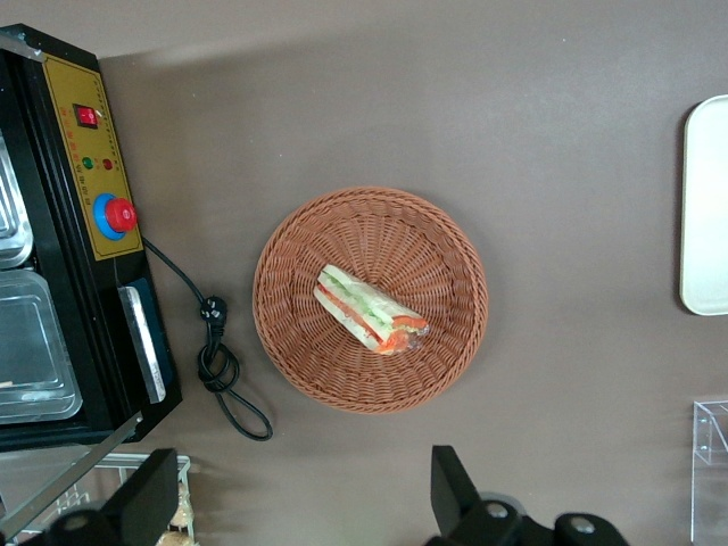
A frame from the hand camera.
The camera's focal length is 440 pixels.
Query: Along the viewing direction, how far away is pixel [669, 151]?
(a) 20 centimetres
(b) 32 centimetres
(c) 53 centimetres
(d) 12 centimetres
Result: c
Query: Say which is nearer to the lens: pixel [284, 468] or the sandwich at [372, 308].
(a) the sandwich at [372, 308]
(b) pixel [284, 468]
Result: a
Query: Is pixel [76, 337] or pixel [530, 182] the nearer one?
(a) pixel [76, 337]
(b) pixel [530, 182]
Result: a
